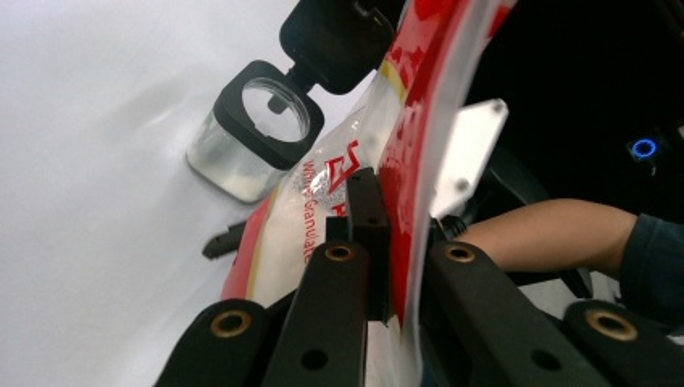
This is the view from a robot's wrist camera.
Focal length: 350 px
Tell me how far into the scene the spot at (183, 228) sits, measured from the camera. Measure in mm. Number only. -> 264
Tell me how far into the scene the spot at (446, 302) sits, measured from the camera. Measure in mm. Number only. -> 66
Tell me how far into the scene the spot at (250, 160) sits, measured from the camera. Measure in mm. Number only. -> 258
Tell me how far into the scene the spot at (126, 339) sits, measured from the camera. Measure in mm. Number only. -> 215
Tell me how far into the scene the spot at (268, 44) sits, measured from the camera. Measure in mm. Number only. -> 409
